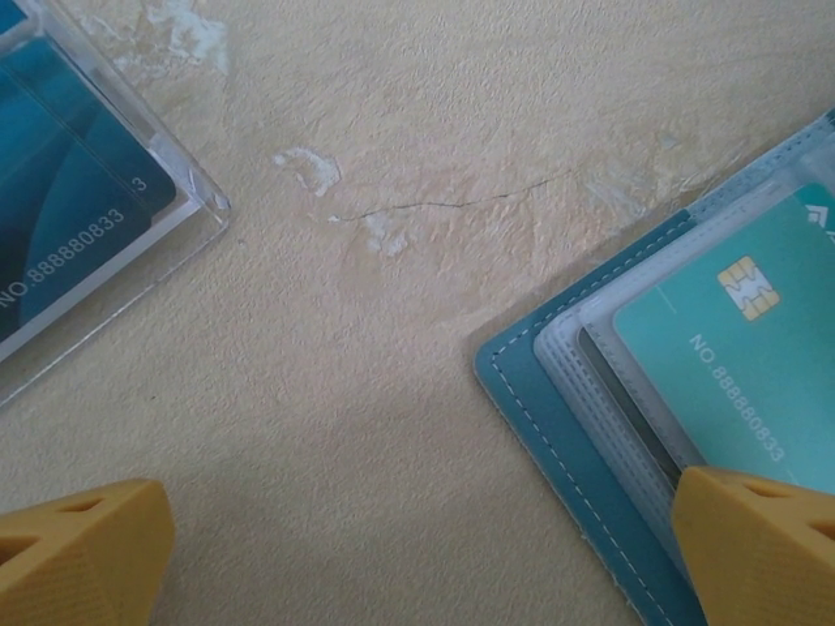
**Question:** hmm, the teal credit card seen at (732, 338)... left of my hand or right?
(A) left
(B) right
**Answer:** B

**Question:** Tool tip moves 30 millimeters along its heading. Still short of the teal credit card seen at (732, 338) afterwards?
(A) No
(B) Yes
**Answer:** A

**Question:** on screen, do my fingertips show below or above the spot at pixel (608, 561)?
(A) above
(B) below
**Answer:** A

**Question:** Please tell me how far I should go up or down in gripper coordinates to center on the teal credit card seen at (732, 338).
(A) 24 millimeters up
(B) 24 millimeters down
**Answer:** A

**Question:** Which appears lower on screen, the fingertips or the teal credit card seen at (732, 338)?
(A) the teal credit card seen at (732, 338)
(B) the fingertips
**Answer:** B

